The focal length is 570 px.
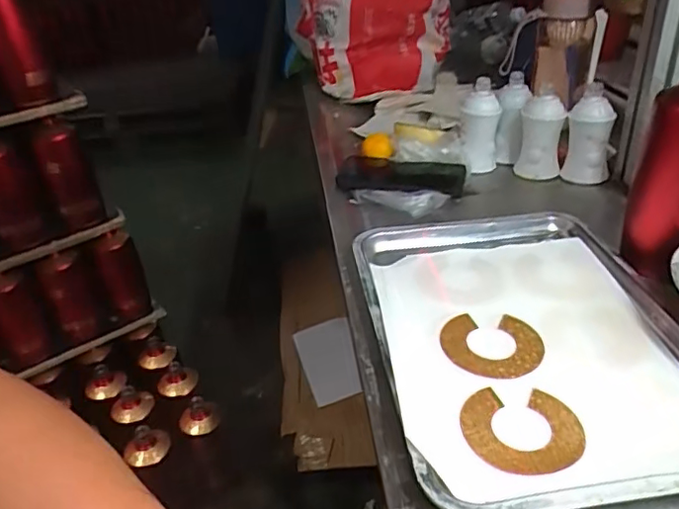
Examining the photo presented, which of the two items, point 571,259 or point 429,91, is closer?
point 571,259

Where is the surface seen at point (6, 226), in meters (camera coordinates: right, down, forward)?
(-0.611, -0.051, 1.074)

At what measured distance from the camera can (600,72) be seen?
0.971 meters

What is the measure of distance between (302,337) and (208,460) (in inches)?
12.80

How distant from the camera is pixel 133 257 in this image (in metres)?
1.182

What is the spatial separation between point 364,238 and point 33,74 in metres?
0.696

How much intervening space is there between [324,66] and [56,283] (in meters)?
0.655

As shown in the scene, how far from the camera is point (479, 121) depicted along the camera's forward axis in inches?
30.40

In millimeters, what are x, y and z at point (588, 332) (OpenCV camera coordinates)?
(217, 68, 494)

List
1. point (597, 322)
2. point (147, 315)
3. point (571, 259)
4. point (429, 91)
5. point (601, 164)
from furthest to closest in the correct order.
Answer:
point (147, 315), point (429, 91), point (601, 164), point (571, 259), point (597, 322)

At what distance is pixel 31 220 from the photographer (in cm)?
108.2

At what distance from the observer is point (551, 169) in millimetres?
766

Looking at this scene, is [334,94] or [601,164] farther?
[334,94]

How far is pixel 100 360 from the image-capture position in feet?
3.778

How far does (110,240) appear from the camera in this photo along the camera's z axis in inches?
44.99

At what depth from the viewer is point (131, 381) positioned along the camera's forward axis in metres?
1.141

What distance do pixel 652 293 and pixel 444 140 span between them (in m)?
0.377

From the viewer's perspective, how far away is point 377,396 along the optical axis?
17.01 inches

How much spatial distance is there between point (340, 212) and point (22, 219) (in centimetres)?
67.9

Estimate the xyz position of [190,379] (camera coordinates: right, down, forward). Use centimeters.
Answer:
(-28.1, 23.6, 109.1)

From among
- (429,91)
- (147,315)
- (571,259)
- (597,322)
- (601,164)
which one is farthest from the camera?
(147,315)

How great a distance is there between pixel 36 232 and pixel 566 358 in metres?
0.991

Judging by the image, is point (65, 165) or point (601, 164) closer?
point (601, 164)
